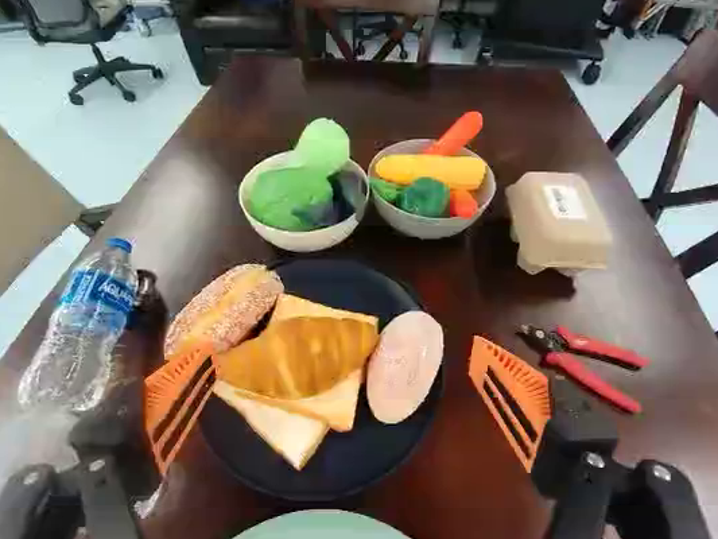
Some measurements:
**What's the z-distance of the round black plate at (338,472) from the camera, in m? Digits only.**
0.269

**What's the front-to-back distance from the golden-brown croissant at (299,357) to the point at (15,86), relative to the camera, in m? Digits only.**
1.900

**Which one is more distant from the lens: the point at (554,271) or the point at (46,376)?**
point at (554,271)

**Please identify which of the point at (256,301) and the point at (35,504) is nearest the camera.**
point at (35,504)

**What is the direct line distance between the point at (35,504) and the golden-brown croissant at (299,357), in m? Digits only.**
0.175

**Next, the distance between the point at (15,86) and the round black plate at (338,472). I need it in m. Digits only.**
3.417

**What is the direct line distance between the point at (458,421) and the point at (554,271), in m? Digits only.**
0.236

